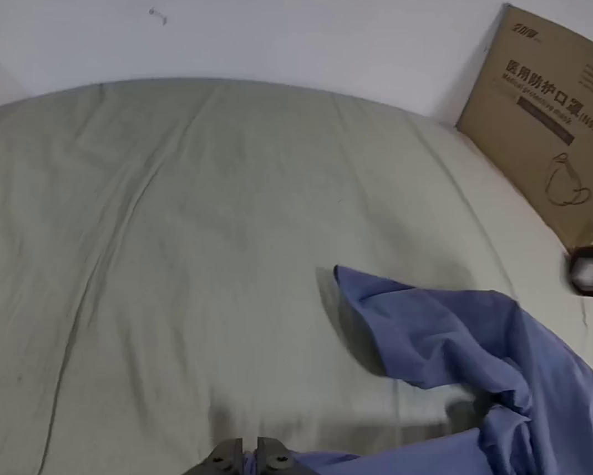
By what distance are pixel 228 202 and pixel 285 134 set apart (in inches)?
8.83

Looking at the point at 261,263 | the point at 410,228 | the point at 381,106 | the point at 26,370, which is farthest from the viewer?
the point at 381,106

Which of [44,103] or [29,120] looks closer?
[29,120]

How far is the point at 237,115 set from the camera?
21.41 inches

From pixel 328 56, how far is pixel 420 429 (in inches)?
33.06

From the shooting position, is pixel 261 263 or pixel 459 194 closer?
pixel 261 263

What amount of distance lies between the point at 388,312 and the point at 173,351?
0.602ft

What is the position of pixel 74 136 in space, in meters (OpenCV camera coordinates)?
(-0.342, -0.184, 0.414)

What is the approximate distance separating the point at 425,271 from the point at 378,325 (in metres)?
0.125

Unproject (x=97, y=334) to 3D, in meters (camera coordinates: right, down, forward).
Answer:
(-0.150, 0.068, 0.198)

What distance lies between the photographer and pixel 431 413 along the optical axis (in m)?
0.218

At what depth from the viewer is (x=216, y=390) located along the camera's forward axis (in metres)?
0.192

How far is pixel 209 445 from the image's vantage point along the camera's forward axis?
0.163 m

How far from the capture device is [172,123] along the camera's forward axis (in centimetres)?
48.3

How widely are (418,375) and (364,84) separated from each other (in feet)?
2.701

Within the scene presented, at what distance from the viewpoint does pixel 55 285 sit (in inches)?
8.59

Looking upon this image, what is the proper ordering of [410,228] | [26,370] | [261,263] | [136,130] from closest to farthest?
[26,370] < [261,263] < [410,228] < [136,130]

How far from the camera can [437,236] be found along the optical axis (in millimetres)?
406

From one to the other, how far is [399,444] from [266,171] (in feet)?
1.126

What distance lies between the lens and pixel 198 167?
39.0 centimetres

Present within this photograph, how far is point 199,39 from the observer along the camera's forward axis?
2.165ft

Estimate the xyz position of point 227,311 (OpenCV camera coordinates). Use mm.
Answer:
(-55, 58, 243)

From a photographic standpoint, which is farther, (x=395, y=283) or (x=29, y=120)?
(x=29, y=120)
